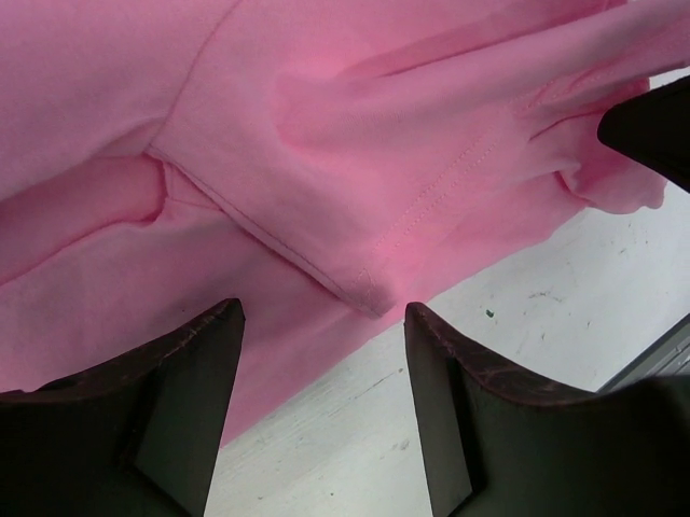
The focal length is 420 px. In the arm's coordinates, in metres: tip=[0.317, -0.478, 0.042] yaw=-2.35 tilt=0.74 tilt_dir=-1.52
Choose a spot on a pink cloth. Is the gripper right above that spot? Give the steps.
Pink cloth: at (319, 162)
Where the gripper would land: (303, 295)
Error right in the picture ≈ 0.007 m
Error up in the picture ≈ 0.049 m
Picture right, in the arm's axes = (cos(yaw), sin(yaw)) = (cos(-2.35), sin(-2.35)) = (-0.703, -0.711)
Picture up, in the arm's axes = (-sin(yaw), cos(yaw)) = (0.711, -0.703)
Move = error right × picture right + error up × picture up = 0.007 × (-0.703, -0.711) + 0.049 × (0.711, -0.703) = (0.030, -0.039) m
Goal = tip + move = (0.317, -0.478) + (0.030, -0.039) = (0.347, -0.517) m
Length of the move = √(0.030² + (-0.039)²) = 0.049 m
Lined up (within 0.02 m)? 0.049 ≥ 0.02, so no
